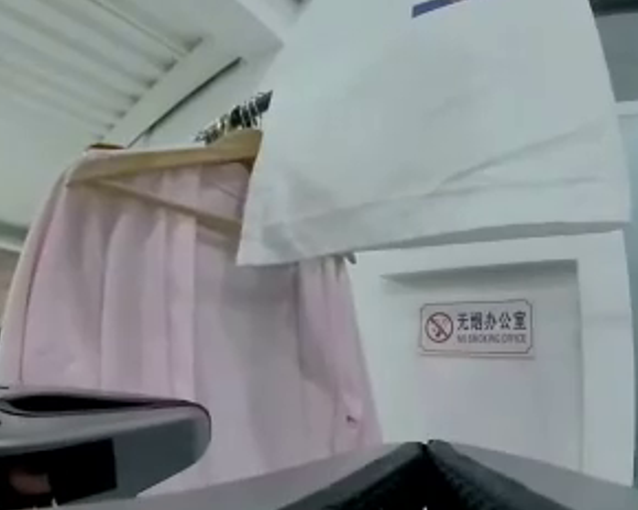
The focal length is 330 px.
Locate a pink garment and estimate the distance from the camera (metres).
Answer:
[133, 304], 0.345 metres

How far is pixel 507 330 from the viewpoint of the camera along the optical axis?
22.46 inches

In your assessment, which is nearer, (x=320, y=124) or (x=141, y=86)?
(x=320, y=124)

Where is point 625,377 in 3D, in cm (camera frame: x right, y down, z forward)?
(51.5, 21.3, 38.8)

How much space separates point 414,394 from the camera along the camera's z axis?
2.216 ft

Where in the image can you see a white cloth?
[452,84]

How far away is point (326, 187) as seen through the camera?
0.355 metres

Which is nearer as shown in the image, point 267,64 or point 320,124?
point 320,124

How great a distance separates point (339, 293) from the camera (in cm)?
59.0

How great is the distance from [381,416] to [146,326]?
22.47 inches

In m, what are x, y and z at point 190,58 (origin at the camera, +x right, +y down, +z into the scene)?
(-0.770, -1.087, 1.803)

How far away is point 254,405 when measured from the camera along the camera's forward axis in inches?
16.55

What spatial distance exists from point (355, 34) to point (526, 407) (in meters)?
1.235

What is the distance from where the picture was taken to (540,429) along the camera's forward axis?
1.574 feet

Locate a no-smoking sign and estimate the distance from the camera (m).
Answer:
[471,328], 0.621 m

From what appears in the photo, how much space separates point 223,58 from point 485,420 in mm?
1891

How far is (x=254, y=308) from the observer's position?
0.467 meters

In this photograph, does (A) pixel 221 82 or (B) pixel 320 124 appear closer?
(B) pixel 320 124

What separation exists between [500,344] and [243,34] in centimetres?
153.1

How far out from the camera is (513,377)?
0.541 metres
